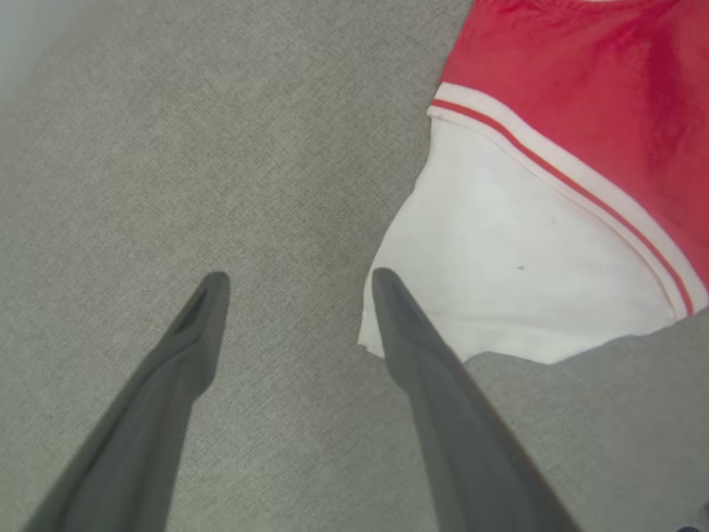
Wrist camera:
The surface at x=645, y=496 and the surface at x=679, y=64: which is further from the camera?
the surface at x=645, y=496
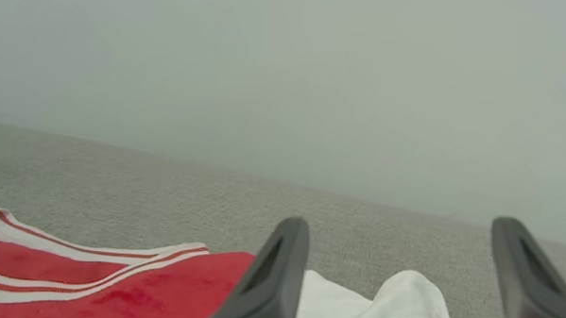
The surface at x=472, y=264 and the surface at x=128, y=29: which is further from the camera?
the surface at x=128, y=29
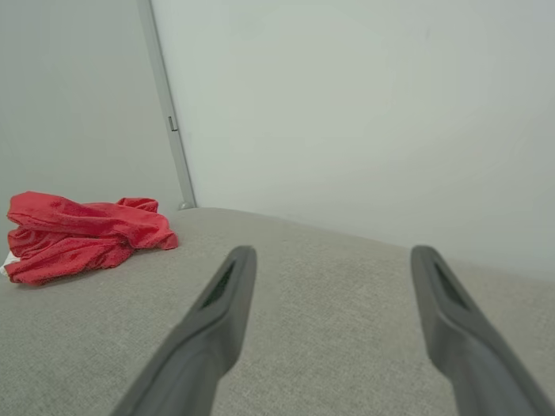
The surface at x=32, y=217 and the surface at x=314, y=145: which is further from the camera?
the surface at x=314, y=145
